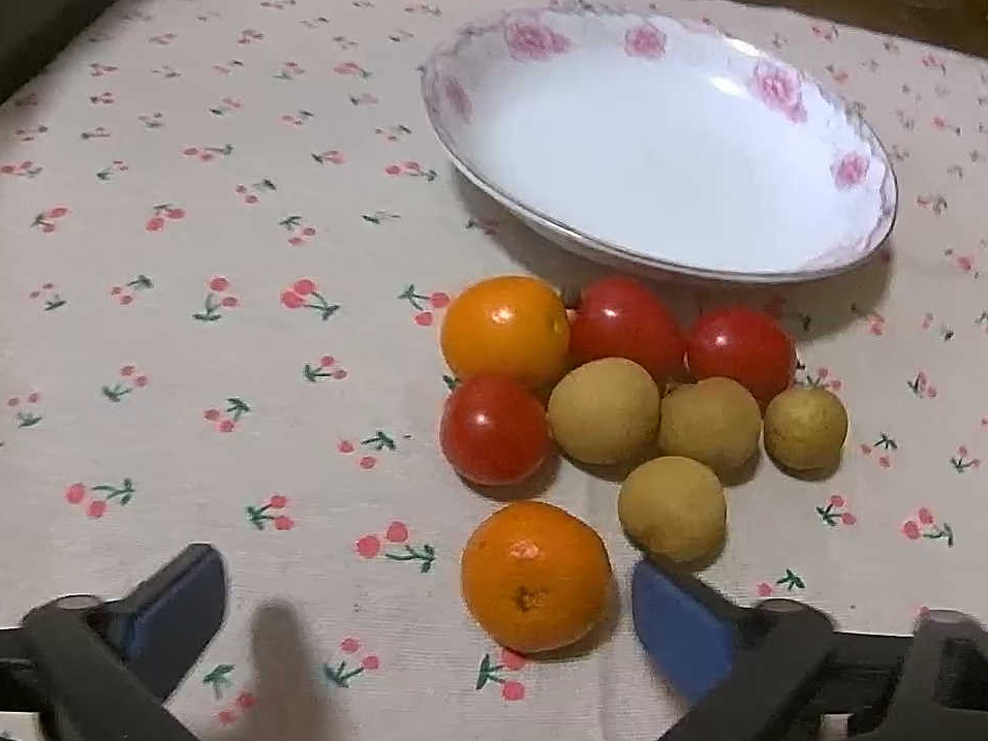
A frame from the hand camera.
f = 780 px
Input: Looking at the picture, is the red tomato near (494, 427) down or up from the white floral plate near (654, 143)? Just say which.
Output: Down.
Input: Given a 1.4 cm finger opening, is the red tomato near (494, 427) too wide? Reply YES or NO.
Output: YES.
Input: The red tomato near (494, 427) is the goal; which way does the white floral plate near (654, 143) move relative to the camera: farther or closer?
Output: Closer.
